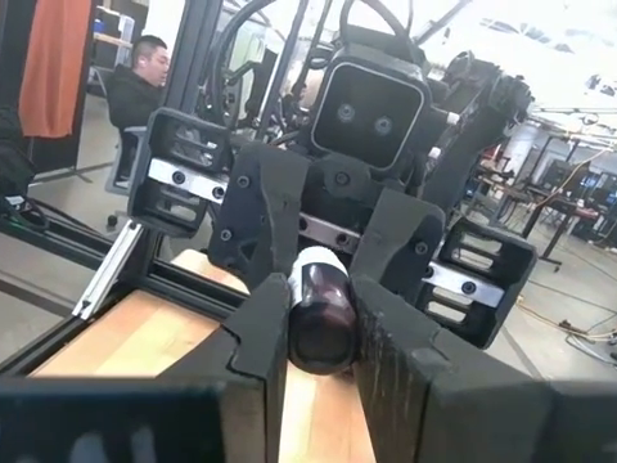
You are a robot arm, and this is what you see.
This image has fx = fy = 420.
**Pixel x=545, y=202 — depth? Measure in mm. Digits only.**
4992

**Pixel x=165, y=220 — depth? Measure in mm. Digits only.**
207

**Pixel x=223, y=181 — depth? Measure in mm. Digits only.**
198

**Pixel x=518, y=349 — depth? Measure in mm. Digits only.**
3147

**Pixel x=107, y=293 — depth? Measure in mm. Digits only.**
531

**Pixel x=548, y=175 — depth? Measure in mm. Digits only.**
5043

